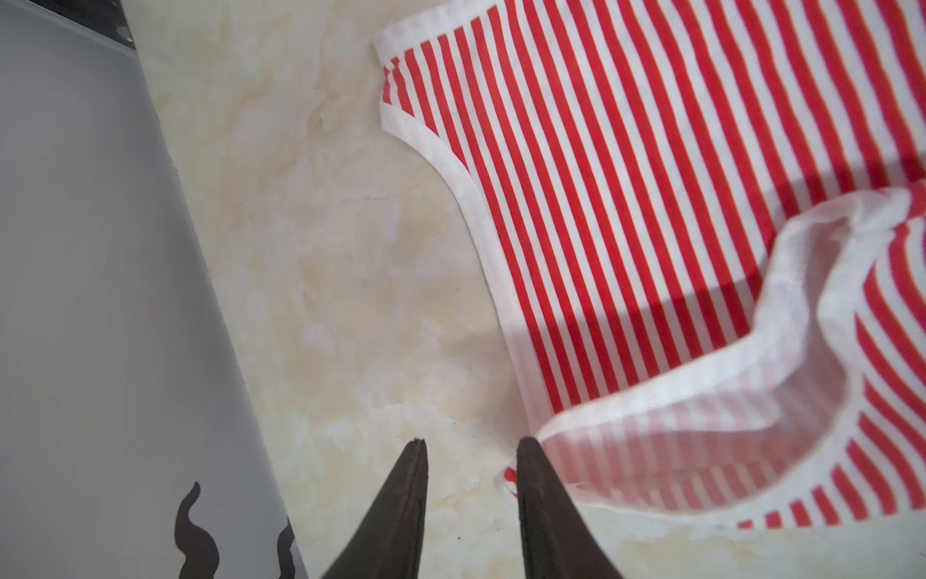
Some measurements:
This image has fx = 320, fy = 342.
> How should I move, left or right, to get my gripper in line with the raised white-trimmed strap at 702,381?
Hmm, right.
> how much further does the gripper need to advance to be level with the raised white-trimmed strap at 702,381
That'd be 4.3 centimeters.
